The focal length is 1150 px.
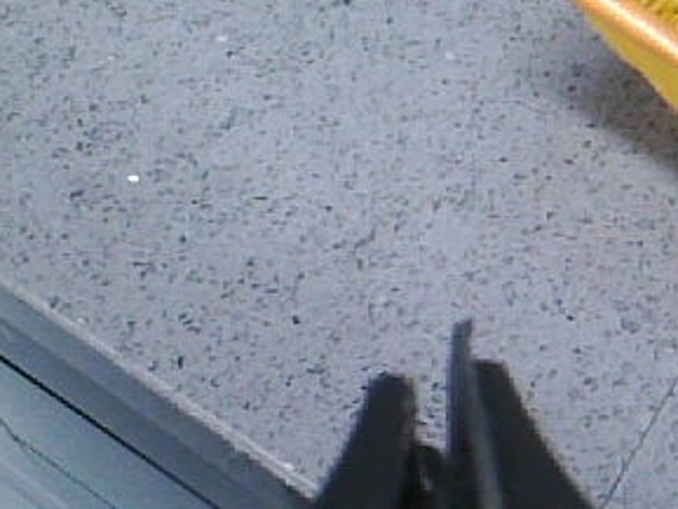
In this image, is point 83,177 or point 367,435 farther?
point 83,177

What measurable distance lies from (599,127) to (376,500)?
11.83 inches

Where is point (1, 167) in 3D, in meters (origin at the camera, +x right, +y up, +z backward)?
(-0.109, 0.029, -0.382)

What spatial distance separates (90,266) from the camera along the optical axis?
360 mm

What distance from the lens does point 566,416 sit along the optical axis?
1.061ft

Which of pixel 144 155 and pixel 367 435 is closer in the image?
pixel 367 435

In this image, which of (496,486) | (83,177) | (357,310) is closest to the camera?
(496,486)

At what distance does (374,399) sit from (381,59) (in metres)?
0.296

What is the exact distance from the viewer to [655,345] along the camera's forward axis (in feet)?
1.088

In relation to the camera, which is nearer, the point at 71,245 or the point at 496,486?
the point at 496,486

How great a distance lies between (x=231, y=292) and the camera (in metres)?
0.352

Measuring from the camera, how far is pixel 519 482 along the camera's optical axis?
9.0 centimetres

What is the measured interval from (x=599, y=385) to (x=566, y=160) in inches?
3.05

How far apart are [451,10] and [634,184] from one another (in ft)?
0.309

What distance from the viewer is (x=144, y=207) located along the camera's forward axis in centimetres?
37.0

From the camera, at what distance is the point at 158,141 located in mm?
382

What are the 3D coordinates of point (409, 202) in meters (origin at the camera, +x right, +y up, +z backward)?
(0.022, 0.016, -0.363)

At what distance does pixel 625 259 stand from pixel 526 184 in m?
0.040

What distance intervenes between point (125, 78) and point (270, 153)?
6.1 centimetres

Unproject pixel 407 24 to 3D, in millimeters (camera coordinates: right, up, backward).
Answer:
(24, 81, -401)

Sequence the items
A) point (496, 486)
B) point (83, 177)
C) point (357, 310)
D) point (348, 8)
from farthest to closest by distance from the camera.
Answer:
point (348, 8), point (83, 177), point (357, 310), point (496, 486)

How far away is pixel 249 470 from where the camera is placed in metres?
0.333

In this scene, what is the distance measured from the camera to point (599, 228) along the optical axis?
353mm
